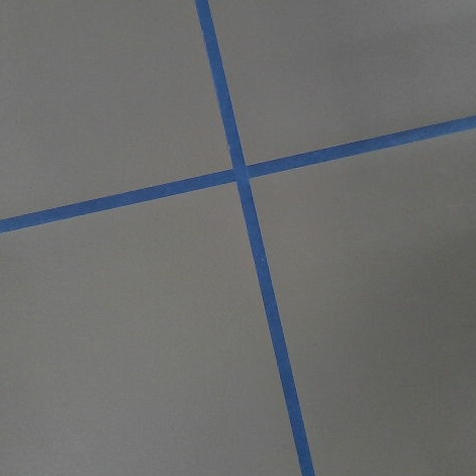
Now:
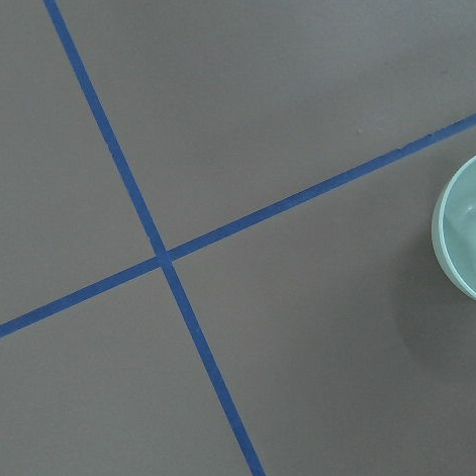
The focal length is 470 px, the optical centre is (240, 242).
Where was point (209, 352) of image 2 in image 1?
[270, 287]
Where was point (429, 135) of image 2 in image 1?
out of view
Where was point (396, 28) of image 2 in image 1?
out of view
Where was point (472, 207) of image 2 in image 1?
out of view
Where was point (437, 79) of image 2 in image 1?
out of view
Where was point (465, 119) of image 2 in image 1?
out of view
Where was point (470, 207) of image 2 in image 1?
out of view
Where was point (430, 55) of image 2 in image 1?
out of view
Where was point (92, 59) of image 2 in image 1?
out of view
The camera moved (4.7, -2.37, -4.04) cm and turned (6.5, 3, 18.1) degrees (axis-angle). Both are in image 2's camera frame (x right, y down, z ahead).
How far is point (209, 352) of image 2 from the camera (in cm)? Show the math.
Same point in image 1: (270, 287)
Lens distortion: small
With the camera's turn undone = (270, 287) rotated by (-6.5, -3, -18.1) degrees = (267, 333)
Shift in x = 267 - 209 = 58 px
Pixels from centre = 267 - 240 = 27 px
Depth = (focal length * move right - pixels from centre * move ahead) / shift = (470 * 4.7 - 27 * (-4.04)) / 58 = (2209 - (-109.08)) / 58 = 2318.08 / 58 = 40.0 cm
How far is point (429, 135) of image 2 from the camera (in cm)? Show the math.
Same point in image 1: out of view, so can't triangulate
Depth ≈ 43.4 cm
